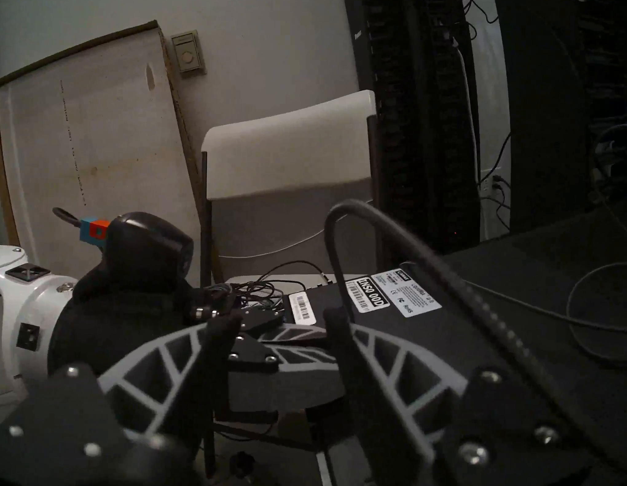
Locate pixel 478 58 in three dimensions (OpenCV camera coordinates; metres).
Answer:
(0.644, -0.700, 1.061)

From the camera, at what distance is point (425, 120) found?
3.031 ft

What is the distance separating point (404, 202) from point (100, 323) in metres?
1.014

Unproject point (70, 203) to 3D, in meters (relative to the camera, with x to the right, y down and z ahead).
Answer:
(-0.736, -0.121, 0.785)

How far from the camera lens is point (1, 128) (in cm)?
69.7

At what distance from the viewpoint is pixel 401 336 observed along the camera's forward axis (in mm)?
205

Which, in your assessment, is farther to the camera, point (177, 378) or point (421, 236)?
point (421, 236)

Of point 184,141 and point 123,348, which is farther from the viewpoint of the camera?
point 184,141

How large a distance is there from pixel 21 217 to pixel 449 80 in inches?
56.62

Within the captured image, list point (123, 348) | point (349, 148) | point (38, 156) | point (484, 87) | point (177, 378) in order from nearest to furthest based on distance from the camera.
point (177, 378)
point (123, 348)
point (349, 148)
point (38, 156)
point (484, 87)

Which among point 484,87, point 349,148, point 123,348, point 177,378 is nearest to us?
point 177,378

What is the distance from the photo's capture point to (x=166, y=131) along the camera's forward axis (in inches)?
31.51

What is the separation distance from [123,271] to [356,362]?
0.371 feet

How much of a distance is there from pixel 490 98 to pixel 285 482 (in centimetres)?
148.1

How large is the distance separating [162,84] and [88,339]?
88.9 centimetres

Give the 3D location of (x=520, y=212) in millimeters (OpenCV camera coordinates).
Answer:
(333, -48, 467)

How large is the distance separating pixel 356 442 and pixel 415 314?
0.361 ft

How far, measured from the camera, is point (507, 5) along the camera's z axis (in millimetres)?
351

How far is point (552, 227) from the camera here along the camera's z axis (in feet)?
1.016

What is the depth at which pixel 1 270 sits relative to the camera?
131mm

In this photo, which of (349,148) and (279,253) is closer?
(349,148)

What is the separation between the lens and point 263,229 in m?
1.054

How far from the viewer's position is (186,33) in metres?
0.818
